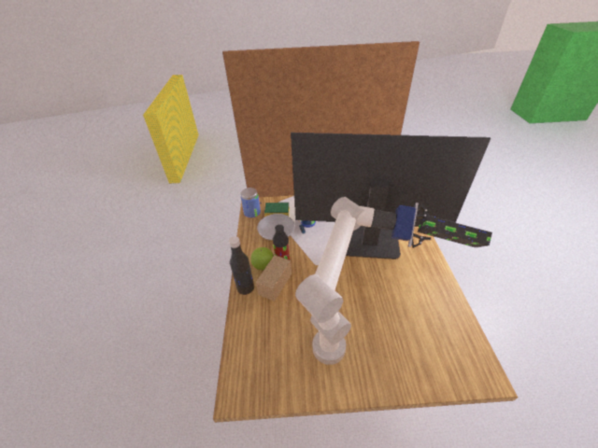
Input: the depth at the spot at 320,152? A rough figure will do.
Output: It's about 0.96 meters away.
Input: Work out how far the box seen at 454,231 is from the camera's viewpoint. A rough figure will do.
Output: Roughly 0.84 meters from the viewpoint.
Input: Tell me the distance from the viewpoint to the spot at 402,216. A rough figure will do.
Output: The depth is 0.88 meters.
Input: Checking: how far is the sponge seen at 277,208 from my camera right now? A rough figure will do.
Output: Depth: 1.31 meters.
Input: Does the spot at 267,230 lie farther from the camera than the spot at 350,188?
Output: Yes.
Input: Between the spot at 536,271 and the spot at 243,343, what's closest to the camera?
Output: The spot at 243,343 is closest.
